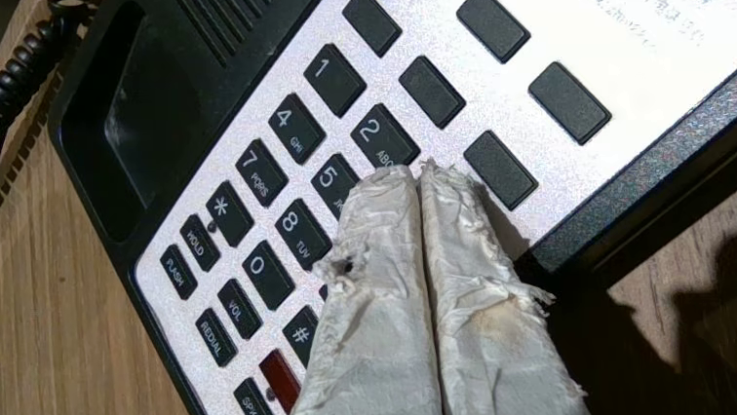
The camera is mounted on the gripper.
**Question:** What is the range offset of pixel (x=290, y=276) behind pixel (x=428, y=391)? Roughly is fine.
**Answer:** About 8 cm

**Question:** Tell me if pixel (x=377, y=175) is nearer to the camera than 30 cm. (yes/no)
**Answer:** Yes

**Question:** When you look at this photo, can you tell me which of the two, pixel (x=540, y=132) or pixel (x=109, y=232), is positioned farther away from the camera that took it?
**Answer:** Pixel (x=109, y=232)

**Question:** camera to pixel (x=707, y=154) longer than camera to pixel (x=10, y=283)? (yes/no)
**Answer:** No

